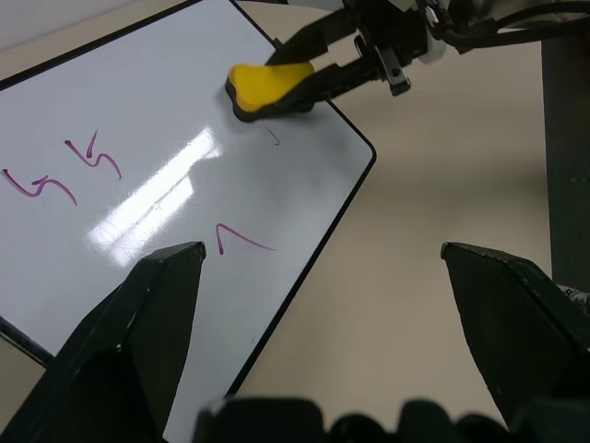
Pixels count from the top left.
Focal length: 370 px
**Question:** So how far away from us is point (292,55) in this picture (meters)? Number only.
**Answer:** 0.262

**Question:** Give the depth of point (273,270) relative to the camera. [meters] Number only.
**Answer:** 0.225

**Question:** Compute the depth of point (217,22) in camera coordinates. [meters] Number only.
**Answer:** 0.276

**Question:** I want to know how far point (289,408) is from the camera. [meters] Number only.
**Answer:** 0.049

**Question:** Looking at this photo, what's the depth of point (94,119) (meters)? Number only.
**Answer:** 0.198

